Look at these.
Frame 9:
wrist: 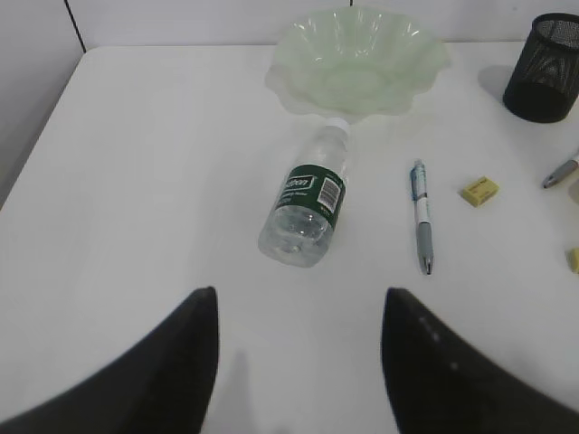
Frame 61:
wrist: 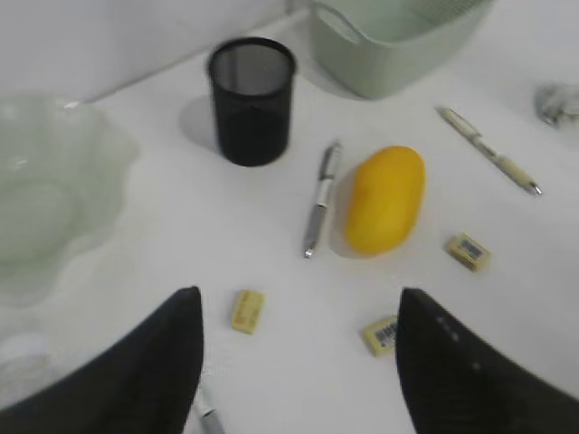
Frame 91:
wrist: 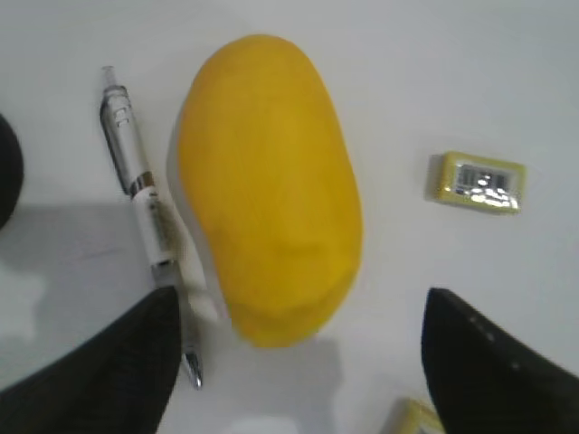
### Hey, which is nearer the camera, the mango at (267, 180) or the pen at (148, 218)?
The mango

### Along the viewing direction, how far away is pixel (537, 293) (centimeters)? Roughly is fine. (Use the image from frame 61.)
About 39 cm

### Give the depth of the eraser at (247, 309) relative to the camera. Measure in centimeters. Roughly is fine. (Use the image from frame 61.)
About 36 cm

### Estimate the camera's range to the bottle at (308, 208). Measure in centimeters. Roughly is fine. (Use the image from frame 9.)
About 38 cm

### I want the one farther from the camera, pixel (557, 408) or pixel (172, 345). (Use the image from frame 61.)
Pixel (172, 345)

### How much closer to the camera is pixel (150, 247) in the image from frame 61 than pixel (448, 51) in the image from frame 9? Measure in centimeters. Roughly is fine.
25 cm

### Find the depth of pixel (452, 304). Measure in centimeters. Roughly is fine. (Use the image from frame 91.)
About 11 cm

